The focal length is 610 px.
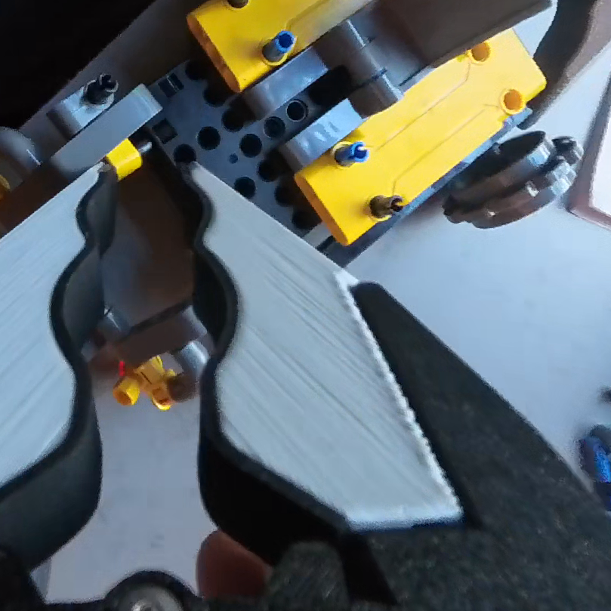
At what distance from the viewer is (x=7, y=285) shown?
0.087 m

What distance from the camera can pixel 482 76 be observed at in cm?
17.4

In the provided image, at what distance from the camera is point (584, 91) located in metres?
0.238

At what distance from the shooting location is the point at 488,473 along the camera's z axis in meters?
0.079

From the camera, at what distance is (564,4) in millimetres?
184

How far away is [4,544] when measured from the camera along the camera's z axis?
6.2cm
